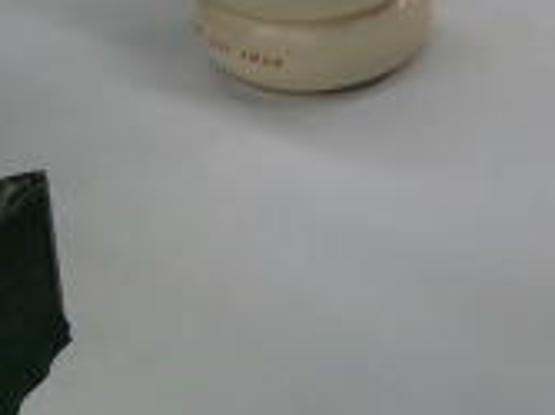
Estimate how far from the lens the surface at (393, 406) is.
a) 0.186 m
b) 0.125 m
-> a
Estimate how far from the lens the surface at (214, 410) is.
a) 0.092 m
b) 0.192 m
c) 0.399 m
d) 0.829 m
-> b
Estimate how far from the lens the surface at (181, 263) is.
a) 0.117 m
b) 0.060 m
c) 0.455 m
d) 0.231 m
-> d
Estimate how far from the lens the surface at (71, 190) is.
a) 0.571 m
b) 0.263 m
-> b
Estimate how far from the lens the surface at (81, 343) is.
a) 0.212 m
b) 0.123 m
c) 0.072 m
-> a
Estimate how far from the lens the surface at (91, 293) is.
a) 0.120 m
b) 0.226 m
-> b
